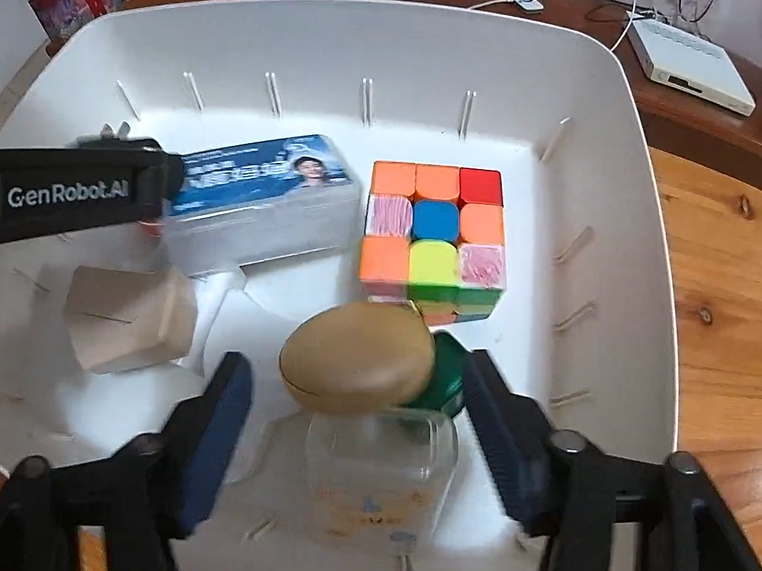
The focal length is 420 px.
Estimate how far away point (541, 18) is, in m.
0.776
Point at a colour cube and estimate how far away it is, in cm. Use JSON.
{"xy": [433, 231], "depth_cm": 16.0}
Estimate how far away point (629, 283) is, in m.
0.136
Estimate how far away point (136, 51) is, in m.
0.229
